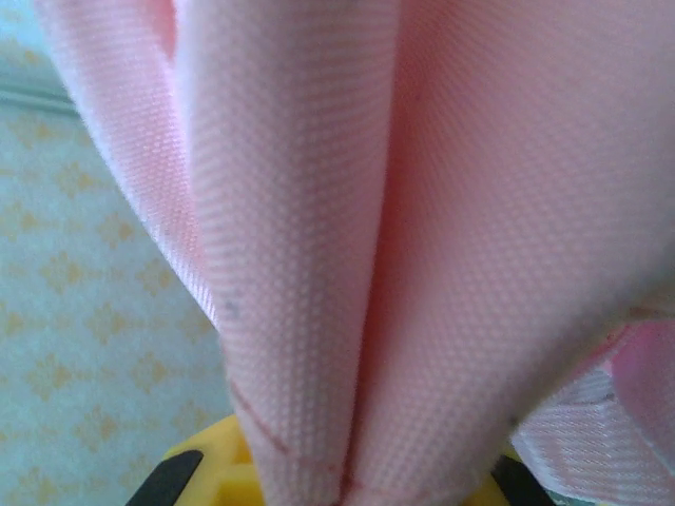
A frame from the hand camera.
| the spot at column 70, row 135 distance from viewpoint | 63.1 centimeters |
| the spot at column 267, row 478 compared to the spot at column 30, row 183, nearer | the spot at column 267, row 478 |
| the spot at column 65, row 441 z-depth | 54.5 centimeters |
| the spot at column 162, row 442 distance from lens | 59.5 centimeters |
| measured distance the spot at column 162, row 442 to the spot at column 70, row 135 | 48.5 centimeters |
